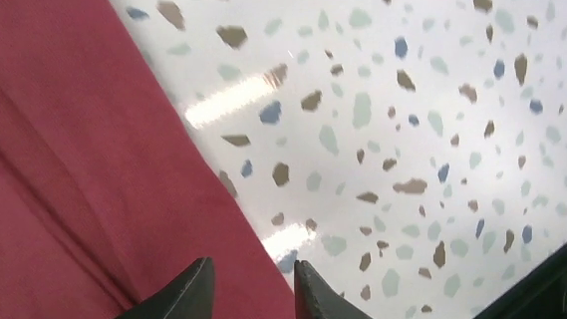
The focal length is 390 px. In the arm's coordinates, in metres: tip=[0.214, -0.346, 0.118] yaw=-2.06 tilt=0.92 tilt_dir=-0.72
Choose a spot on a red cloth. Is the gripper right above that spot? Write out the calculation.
Red cloth: pixel (49, 160)
Going straight down, the gripper lands at: (212, 249)
Gap right in the picture ~ -0.093 m
Gap up in the picture ~ 0.051 m
Picture right, in the arm's axes = (cos(yaw), sin(yaw)) = (cos(-2.06), sin(-2.06)) = (-0.470, -0.883)
Picture up, in the arm's axes = (-sin(yaw), cos(yaw)) = (0.883, -0.470)
Move = gap right * picture right + gap up * picture up = -0.093 * (-0.470, -0.883) + 0.051 * (0.883, -0.470) = (0.089, 0.058) m
Target = tip + move = (0.214, -0.346) + (0.089, 0.058) = (0.303, -0.288) m
Distance to move = sqrt(0.089**2 + 0.058**2) = 0.106 m
Lined up (within 0.02 m)? 0.106 >= 0.02, so no
